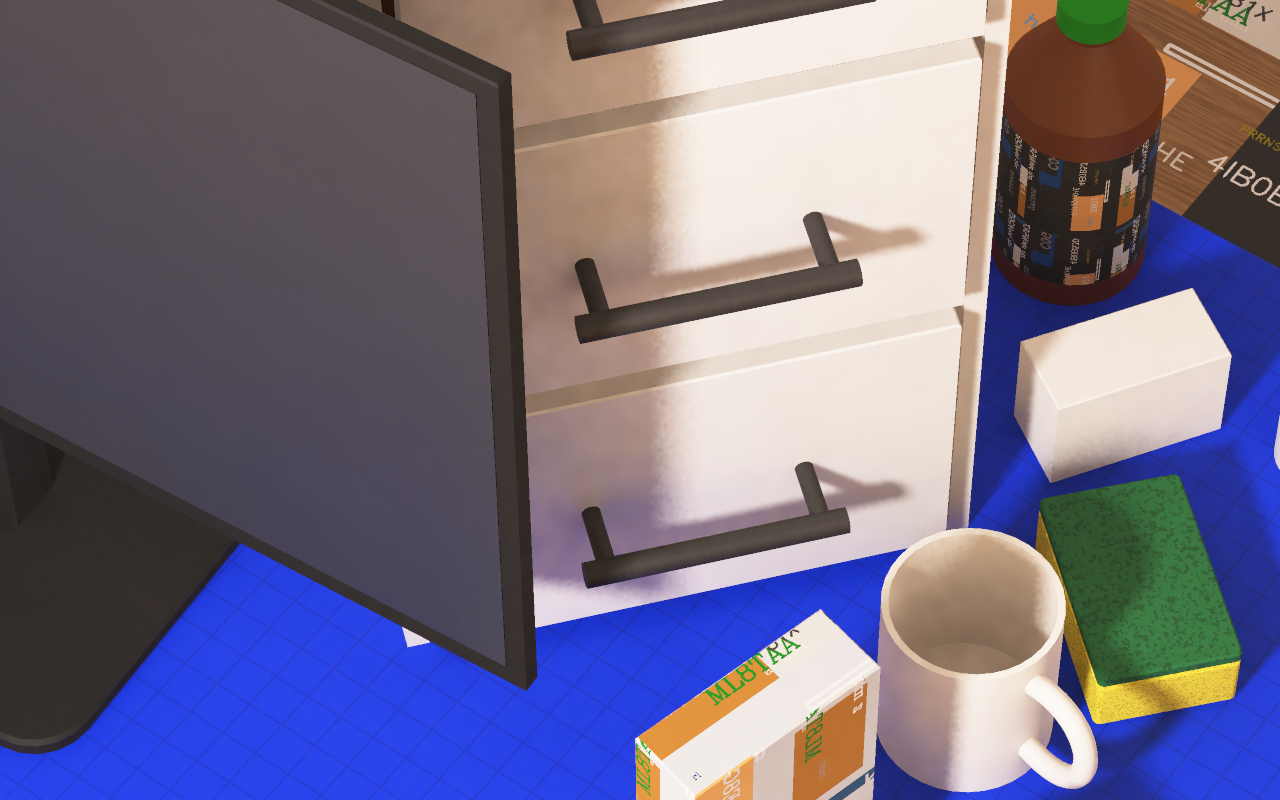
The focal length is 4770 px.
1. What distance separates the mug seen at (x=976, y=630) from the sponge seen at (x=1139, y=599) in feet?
0.2
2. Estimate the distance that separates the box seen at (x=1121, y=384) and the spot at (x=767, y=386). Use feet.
0.6
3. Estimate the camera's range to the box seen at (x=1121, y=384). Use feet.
6.7
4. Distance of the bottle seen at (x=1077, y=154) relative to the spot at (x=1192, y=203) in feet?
3.5
